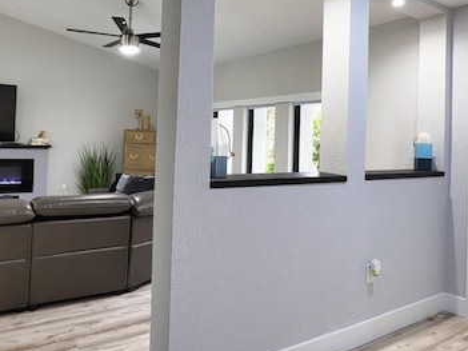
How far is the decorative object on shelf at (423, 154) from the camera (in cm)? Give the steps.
Opposite edges: (423, 132), (424, 172)
Physical size ~ 31.6 cm
Size in pixels = sqrt((424 - 423)**2 + (172 - 132)**2) = 40 px
Focal length ~ 390 px
Depth = focal length * physical size / size in pixels = 390 * 31.6 / 40 = 308.1 cm
